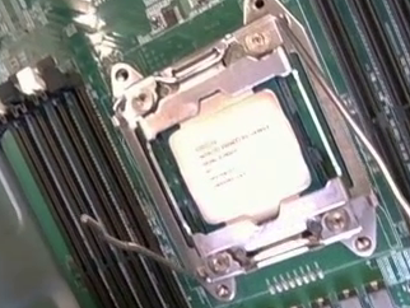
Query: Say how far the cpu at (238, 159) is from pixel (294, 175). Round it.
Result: That's roughly 2 centimeters.
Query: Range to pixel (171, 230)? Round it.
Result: 21 centimeters from the camera.
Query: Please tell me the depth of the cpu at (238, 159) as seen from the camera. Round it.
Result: I'd say 19 centimeters.
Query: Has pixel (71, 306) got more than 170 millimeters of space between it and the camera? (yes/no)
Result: yes
